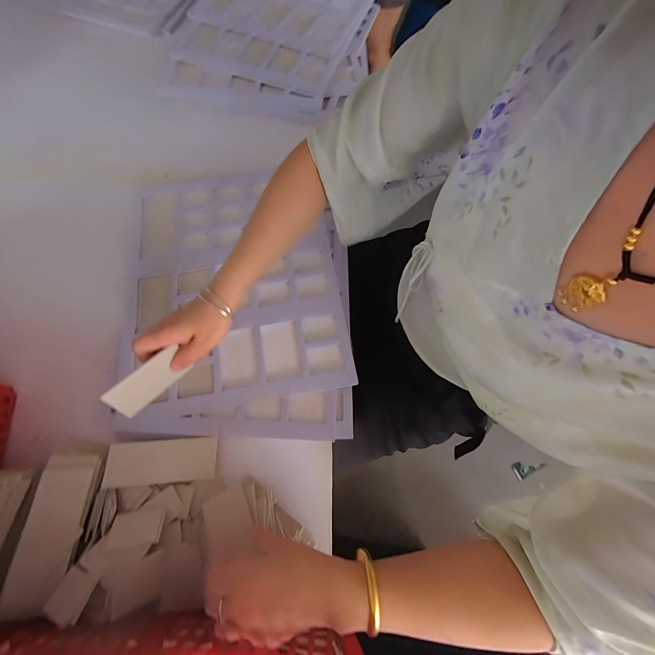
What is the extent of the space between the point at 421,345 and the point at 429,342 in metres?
0.019

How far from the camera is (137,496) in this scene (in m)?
0.368

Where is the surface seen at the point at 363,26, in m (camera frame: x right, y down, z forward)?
(0.084, -0.703, 0.654)

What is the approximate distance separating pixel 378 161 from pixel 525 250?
165mm

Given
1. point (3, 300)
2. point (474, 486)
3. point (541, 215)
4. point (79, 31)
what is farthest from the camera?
point (474, 486)

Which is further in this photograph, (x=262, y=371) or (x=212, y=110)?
(x=212, y=110)

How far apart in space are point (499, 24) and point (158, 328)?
1.242 feet

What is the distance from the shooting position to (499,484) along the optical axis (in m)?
1.097

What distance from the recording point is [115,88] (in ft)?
2.926

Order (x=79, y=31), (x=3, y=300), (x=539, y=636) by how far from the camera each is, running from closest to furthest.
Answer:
(x=539, y=636) → (x=3, y=300) → (x=79, y=31)

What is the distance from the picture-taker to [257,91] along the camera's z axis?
0.579 meters

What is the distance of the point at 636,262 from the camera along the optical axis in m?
0.151

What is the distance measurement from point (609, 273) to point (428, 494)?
1221mm

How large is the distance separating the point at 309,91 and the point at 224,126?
19.7 cm

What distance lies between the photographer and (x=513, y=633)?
0.774 ft

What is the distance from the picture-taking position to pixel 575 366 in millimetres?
199

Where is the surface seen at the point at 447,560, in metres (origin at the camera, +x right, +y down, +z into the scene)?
(0.120, 0.232, 0.279)

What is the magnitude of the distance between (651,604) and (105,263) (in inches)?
29.47

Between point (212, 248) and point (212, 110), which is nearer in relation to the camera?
point (212, 248)

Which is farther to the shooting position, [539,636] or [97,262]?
[97,262]

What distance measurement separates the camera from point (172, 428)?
40.1 centimetres

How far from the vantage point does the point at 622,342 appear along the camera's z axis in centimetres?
17.2

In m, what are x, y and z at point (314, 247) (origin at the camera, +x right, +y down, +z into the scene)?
(-0.022, -0.138, 0.485)
